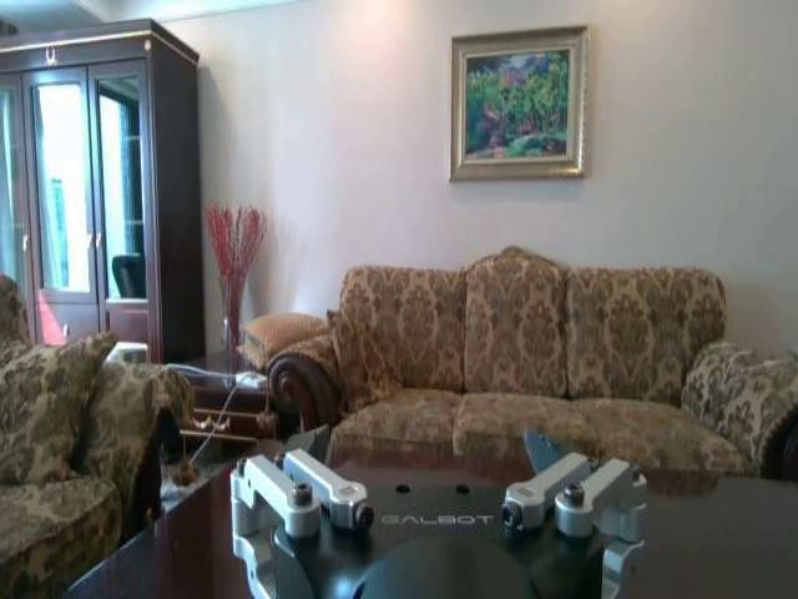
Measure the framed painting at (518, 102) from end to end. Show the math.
True size ≈ 78.3 cm
Edge pixels: (451, 102), (585, 102)
Size in pixels = 585 - 451 = 134 px
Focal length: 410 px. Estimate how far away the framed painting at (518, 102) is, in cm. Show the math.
Depth = focal length * true size / size in pixels = 410 * 78.3 / 134 = 239.6 cm
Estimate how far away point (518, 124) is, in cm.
246.5
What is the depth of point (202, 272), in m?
2.94
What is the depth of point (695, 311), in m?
2.02
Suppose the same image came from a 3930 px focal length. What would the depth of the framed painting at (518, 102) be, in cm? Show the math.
Depth = focal length * true size / size in pixels = 3930 * 78.3 / 134 = 2296.4 cm
